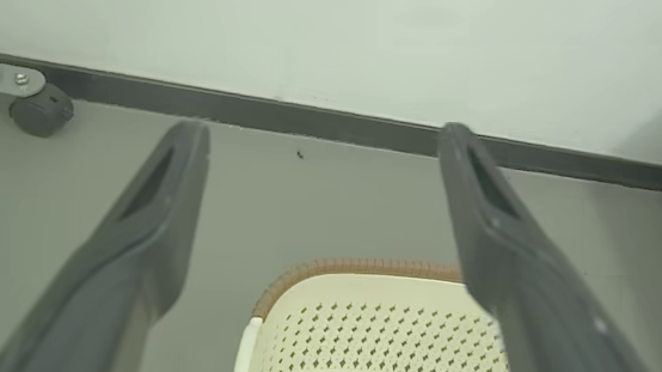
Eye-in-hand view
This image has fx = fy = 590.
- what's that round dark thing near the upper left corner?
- it's a grey caster wheel attached to a light-coloured bracket.
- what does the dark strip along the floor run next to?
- the bottom of the white wall
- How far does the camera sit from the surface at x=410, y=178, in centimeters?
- 75.0 centimetres
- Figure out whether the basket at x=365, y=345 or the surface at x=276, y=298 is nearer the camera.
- The surface at x=276, y=298
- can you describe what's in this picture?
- a gripper's two grey fingers reach over a grey floor towards a cream basket with a brown rim, with a white wall behind and a caster wheel off to the left.
